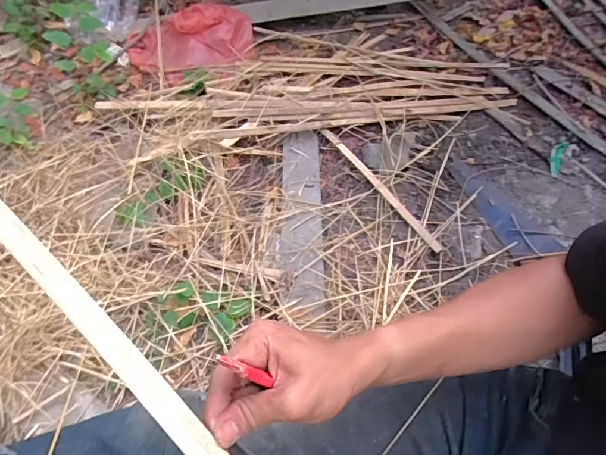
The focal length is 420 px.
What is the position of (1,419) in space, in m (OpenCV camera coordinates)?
(-0.516, 0.328, 0.712)

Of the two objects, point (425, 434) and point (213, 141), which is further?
point (213, 141)

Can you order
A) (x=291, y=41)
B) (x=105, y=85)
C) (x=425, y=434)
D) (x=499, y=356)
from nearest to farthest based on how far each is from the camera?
(x=499, y=356), (x=425, y=434), (x=105, y=85), (x=291, y=41)

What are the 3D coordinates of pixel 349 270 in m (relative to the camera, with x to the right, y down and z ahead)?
(0.099, 0.092, 0.886)

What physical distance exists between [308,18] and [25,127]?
0.892 m

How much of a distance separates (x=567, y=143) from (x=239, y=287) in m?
0.867

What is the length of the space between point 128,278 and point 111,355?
601 mm

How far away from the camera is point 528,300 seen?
1.216ft

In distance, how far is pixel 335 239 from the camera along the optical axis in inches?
36.53

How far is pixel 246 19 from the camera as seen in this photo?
4.171ft

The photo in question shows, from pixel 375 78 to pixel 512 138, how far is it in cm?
40.2

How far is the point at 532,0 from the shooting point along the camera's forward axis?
141.3cm

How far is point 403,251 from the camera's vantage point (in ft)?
2.934

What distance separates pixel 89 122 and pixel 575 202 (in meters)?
1.251

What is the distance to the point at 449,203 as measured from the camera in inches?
37.99

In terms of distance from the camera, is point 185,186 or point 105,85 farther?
point 105,85

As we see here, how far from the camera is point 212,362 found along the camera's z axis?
79.0 cm

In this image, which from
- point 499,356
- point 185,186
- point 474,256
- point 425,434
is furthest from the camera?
point 185,186

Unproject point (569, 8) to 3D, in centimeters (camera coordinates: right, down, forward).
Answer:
(88.1, -72.4, 137.4)

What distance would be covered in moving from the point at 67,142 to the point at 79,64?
0.353 meters

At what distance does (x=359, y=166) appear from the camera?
1.027 meters

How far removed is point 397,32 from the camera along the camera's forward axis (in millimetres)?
1356

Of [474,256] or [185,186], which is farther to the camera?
[185,186]
